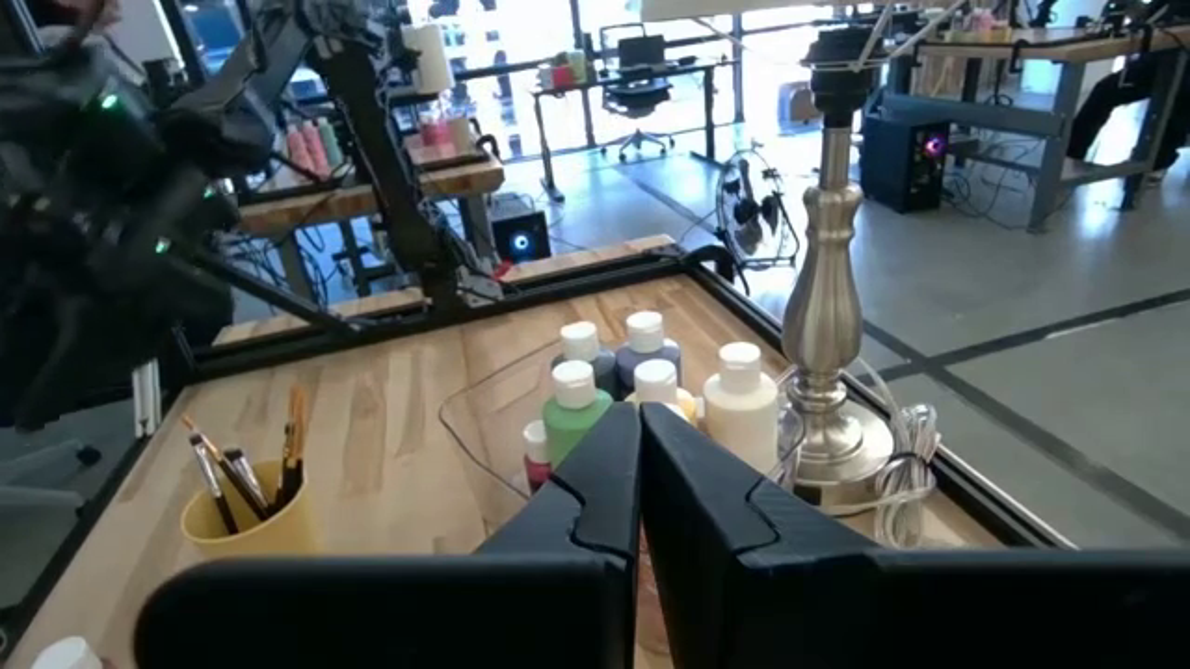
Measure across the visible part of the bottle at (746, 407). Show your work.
Actual size ≈ 4.7 cm
Edges: (705, 407), (778, 407)
Size in pixels = 778 - 705 = 73 px
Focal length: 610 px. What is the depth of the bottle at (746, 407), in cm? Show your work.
Depth = focal length * actual size / size in pixels = 610 * 4.7 / 73 = 39.3 cm
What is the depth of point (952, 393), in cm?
191.0
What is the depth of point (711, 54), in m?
4.12
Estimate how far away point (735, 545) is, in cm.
6.1
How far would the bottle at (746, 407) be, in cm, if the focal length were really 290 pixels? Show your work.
Depth = focal length * actual size / size in pixels = 290 * 4.7 / 73 = 18.7 cm
